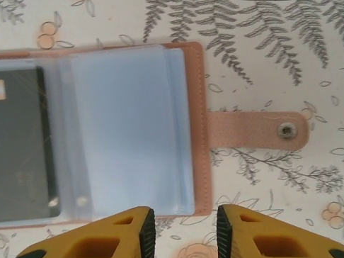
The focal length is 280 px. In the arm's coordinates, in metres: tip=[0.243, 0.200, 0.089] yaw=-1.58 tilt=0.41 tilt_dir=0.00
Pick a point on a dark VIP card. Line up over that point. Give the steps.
Dark VIP card: at (3, 154)
Where the gripper would land: (186, 168)
Offset right in the picture ≈ -0.105 m
Offset up in the picture ≈ 0.011 m
Picture right, in the arm's axes = (cos(yaw), sin(yaw)) = (cos(-1.58), sin(-1.58)) = (-0.009, -1.000)
Picture up, in the arm's axes = (-sin(yaw), cos(yaw)) = (1.000, -0.009)
Move = offset right × picture right + offset up × picture up = -0.105 × (-0.009, -1.000) + 0.011 × (1.000, -0.009) = (0.012, 0.105) m
Goal = tip + move = (0.243, 0.200) + (0.012, 0.105) = (0.255, 0.305) m
Distance to move = √(0.012² + 0.105²) = 0.106 m
Lined up before the move (within 0.02 m)? 0.106 ≥ 0.02, so no
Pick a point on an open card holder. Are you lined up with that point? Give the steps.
Open card holder: at (135, 132)
Where the gripper would land: (186, 168)
Offset right in the picture ≈ -0.030 m
Offset up in the picture ≈ 0.023 m
Picture right, in the arm's axes = (cos(yaw), sin(yaw)) = (cos(-1.58), sin(-1.58)) = (-0.009, -1.000)
Picture up, in the arm's axes = (-sin(yaw), cos(yaw)) = (1.000, -0.009)
Move = offset right × picture right + offset up × picture up = -0.030 × (-0.009, -1.000) + 0.023 × (1.000, -0.009) = (0.023, 0.030) m
Goal = tip + move = (0.243, 0.200) + (0.023, 0.030) = (0.266, 0.230) m
Distance to move = √(0.023² + 0.030²) = 0.038 m
Lined up (within 0.02 m)? 0.038 ≥ 0.02, so no
